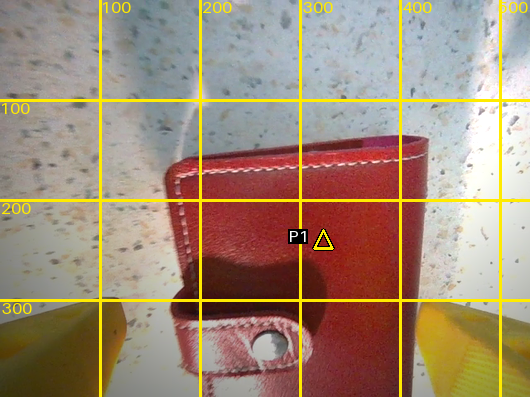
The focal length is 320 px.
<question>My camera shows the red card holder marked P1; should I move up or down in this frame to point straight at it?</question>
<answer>Up</answer>
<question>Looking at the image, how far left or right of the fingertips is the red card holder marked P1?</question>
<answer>Right: 15 millimetres</answer>
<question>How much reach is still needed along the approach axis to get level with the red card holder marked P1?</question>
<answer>6 millimetres</answer>
